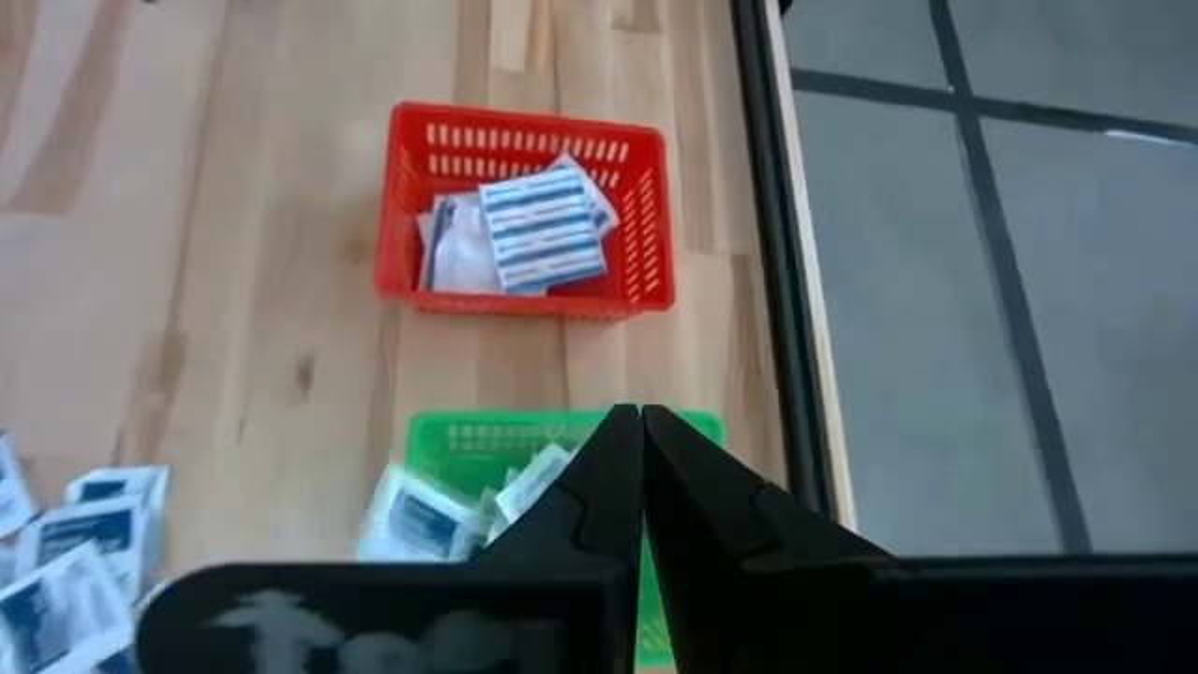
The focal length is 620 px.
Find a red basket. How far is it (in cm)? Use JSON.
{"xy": [459, 148], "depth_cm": 35.3}
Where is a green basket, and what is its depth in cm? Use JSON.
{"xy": [468, 446], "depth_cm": 31.6}
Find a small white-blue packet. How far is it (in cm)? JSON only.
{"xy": [64, 609], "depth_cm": 27.2}
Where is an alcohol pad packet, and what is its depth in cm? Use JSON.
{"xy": [105, 523], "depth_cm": 28.8}
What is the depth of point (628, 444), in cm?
8.8
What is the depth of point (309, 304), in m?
0.34
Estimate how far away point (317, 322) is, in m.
0.34
